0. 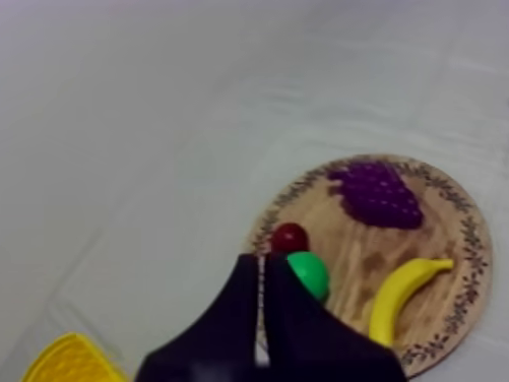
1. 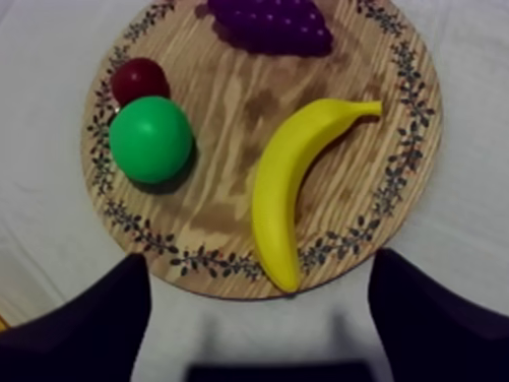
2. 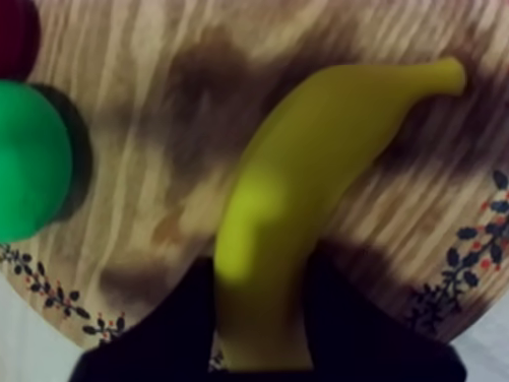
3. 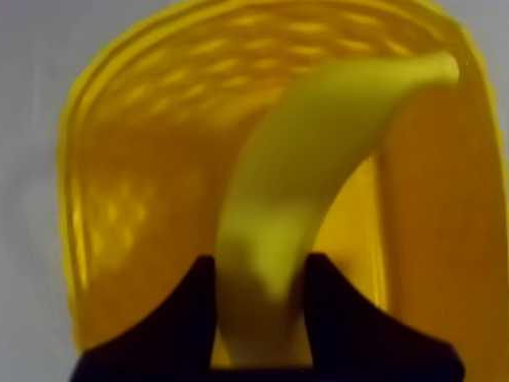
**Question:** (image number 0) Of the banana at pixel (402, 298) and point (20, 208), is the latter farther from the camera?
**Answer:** Yes

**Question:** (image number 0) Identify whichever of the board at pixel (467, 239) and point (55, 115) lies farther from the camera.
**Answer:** Point (55, 115), I'd say.

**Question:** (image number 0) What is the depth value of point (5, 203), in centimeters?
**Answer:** Looks like 54.2cm.

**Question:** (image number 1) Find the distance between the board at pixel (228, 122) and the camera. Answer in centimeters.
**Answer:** Depth: 35.0cm.

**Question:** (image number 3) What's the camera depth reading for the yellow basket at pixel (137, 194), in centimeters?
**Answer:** Depth: 23.3cm.

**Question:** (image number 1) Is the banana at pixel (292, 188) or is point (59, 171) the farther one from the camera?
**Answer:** Point (59, 171) is more distant.

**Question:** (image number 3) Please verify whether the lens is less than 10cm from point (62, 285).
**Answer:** No

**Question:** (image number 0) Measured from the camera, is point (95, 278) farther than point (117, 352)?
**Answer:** Yes

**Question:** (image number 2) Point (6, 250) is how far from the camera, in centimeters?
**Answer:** Somewhere near 19.3cm.

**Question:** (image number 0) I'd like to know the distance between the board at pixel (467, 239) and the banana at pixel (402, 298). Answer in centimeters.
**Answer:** ~11.3cm

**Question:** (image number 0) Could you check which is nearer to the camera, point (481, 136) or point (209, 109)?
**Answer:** Point (481, 136) is nearer.

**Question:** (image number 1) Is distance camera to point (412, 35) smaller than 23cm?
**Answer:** No

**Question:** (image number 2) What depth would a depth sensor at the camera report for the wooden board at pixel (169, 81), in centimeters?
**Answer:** 15.3cm from the camera.

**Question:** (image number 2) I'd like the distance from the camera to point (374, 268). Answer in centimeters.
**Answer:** That's 14.4cm.

